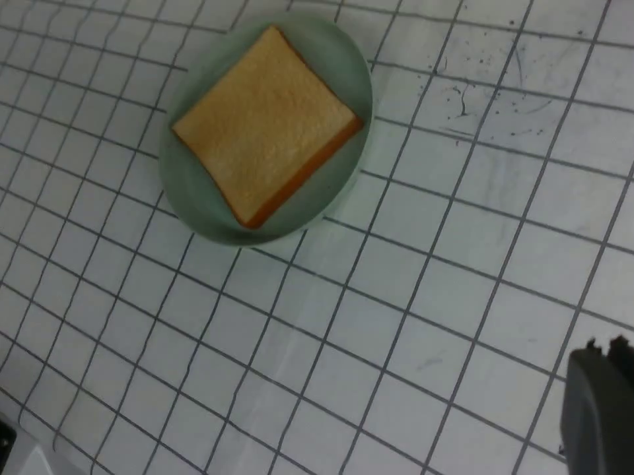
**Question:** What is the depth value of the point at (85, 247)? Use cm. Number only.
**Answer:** 56.3

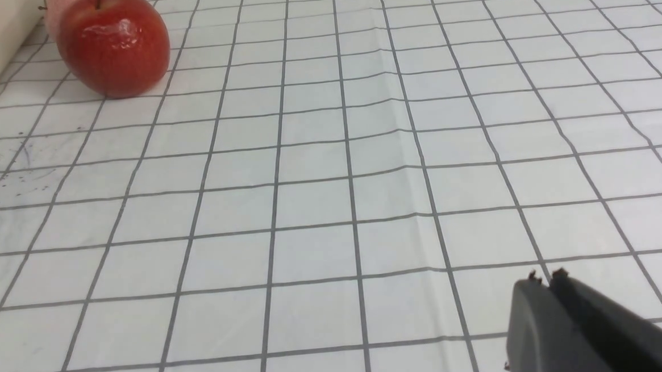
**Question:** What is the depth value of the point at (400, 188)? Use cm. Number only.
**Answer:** 32.3

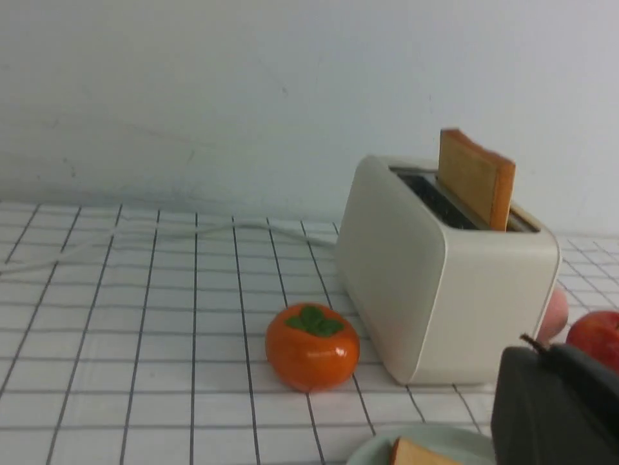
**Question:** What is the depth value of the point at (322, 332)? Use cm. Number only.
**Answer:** 48.8

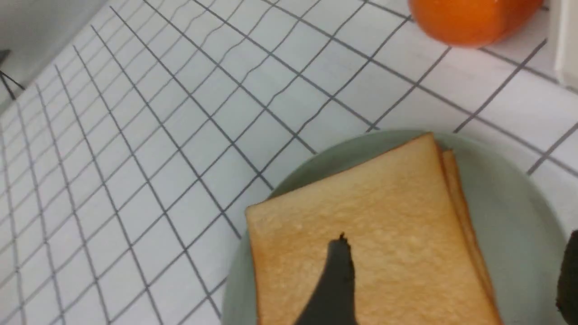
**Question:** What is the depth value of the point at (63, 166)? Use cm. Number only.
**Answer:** 50.8

